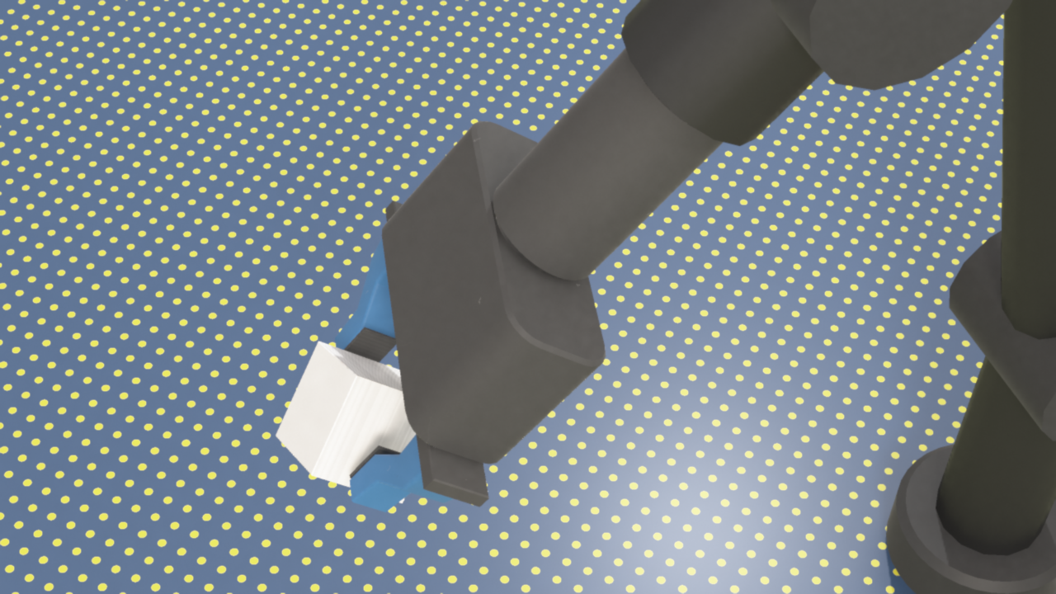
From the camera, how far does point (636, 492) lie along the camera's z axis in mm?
925

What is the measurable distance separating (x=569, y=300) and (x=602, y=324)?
0.445 meters

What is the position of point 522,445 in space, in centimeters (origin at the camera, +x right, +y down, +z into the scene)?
(-0.3, 7.8, 94.3)

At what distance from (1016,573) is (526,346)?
0.419m

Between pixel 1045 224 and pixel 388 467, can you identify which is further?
pixel 1045 224

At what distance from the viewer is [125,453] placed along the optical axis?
3.052 ft

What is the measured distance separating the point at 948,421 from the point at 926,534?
109mm

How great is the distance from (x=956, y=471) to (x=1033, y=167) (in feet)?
0.753

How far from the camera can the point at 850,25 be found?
47.0 centimetres

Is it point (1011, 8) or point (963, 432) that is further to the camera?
point (963, 432)

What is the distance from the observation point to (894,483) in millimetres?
934

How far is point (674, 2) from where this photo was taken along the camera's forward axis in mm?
503

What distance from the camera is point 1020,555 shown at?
865 mm

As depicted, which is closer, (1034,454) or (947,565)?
(1034,454)

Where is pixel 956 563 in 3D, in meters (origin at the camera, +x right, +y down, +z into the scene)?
(0.207, 0.128, 0.861)

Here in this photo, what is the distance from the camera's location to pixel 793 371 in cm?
98.2

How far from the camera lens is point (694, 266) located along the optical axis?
1.032 m

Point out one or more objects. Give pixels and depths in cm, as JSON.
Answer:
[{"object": "cube", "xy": [344, 413], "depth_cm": 60.0}]
